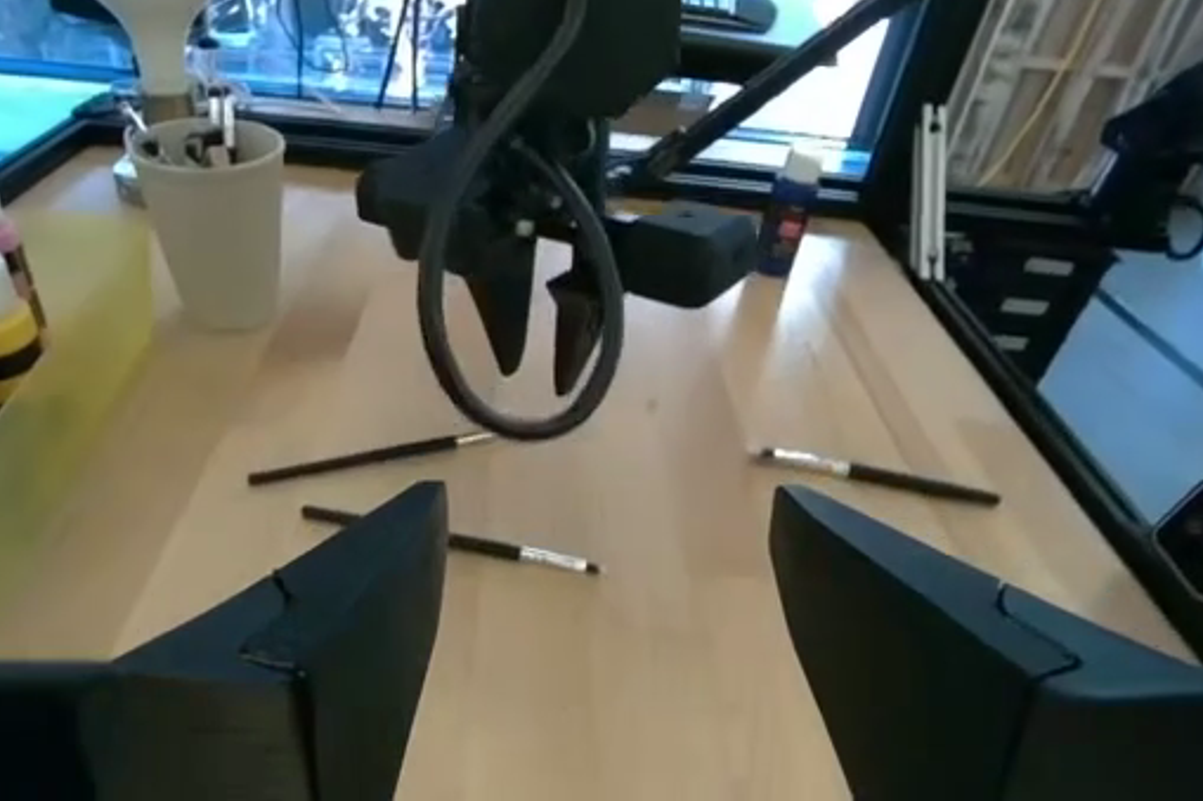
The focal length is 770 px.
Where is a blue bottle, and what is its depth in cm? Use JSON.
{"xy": [795, 187], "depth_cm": 56.3}
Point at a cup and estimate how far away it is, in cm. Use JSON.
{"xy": [216, 206], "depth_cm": 41.5}
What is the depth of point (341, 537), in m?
0.085
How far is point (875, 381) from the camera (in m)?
0.500
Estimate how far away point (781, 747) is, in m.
0.290
